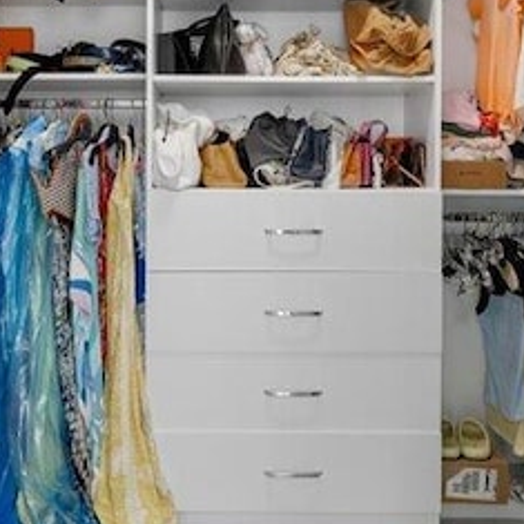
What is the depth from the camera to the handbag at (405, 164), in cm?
255.7
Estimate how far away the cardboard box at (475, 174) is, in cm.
253.3
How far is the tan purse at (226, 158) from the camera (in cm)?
247.5
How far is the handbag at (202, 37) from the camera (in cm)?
249.6
